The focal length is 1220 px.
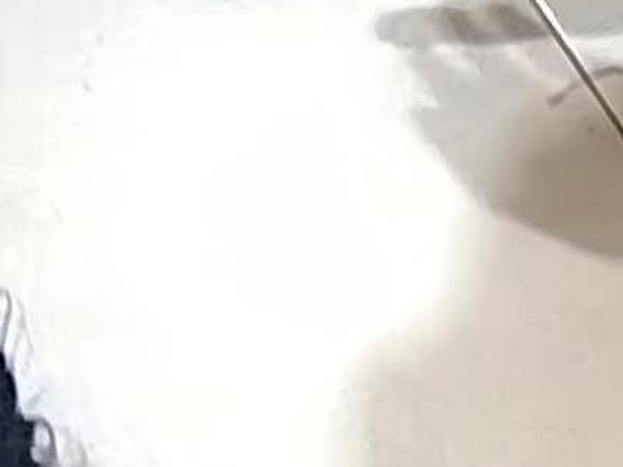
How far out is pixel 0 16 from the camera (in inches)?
21.70

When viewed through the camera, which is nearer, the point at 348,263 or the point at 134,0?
the point at 348,263

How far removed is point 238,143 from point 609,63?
15.8 centimetres

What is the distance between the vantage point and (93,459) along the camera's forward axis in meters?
0.452

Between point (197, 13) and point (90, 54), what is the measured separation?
0.160ft

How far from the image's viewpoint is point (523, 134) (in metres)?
0.489

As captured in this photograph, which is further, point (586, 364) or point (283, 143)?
point (283, 143)

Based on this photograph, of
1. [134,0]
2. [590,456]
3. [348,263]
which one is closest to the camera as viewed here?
[590,456]

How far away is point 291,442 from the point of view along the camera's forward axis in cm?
44.7

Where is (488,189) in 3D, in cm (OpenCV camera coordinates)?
(7.0, -1.7, 48.2)

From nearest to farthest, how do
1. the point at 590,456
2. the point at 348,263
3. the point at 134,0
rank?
the point at 590,456 → the point at 348,263 → the point at 134,0

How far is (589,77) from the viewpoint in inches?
19.57

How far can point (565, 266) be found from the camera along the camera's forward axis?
1.515ft

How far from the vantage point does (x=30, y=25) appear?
0.549 meters

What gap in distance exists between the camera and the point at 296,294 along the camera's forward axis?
480mm

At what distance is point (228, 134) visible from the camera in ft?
1.689

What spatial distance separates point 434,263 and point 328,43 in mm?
112

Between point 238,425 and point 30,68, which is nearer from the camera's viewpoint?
point 238,425

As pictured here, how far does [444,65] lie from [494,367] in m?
0.135

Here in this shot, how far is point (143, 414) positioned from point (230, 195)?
97 millimetres

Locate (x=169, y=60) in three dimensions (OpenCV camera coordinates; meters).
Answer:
(-0.061, -0.074, 0.533)

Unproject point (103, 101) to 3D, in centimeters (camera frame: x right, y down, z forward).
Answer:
(-8.8, -5.7, 53.3)

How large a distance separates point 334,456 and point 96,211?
14.6cm
